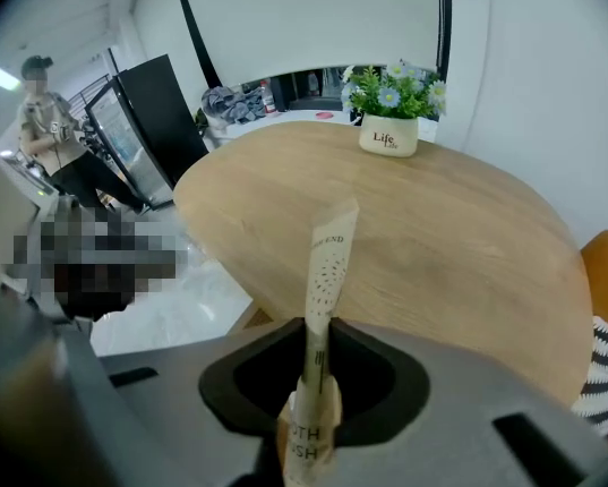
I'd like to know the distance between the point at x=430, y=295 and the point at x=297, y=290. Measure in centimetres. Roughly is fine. 14cm.
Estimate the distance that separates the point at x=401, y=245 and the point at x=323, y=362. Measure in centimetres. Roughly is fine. 15cm.
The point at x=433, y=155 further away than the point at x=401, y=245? Yes.
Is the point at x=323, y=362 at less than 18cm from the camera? Yes.
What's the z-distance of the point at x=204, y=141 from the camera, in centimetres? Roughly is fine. 136cm.
